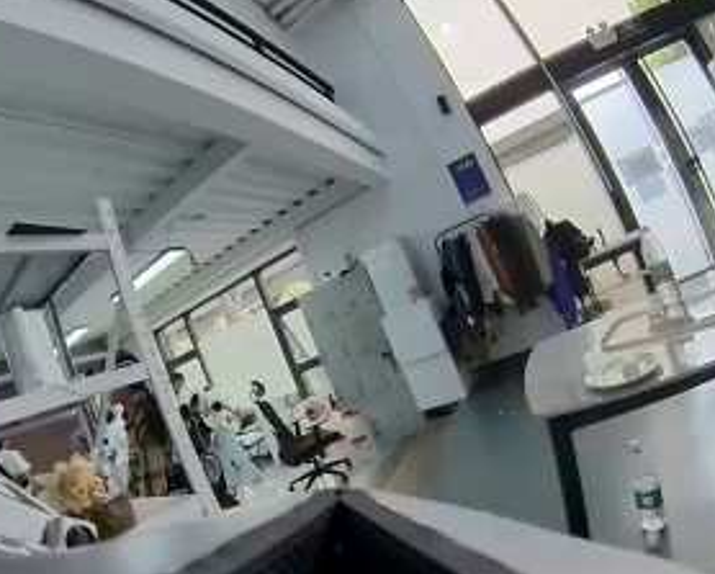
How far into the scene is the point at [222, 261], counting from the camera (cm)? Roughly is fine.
494 centimeters
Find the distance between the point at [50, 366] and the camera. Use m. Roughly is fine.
0.88 meters
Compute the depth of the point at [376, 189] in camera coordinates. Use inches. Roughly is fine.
164 inches
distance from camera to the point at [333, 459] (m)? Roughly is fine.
3.76 meters
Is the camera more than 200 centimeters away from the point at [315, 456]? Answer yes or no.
yes
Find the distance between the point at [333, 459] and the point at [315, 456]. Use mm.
305 millimeters
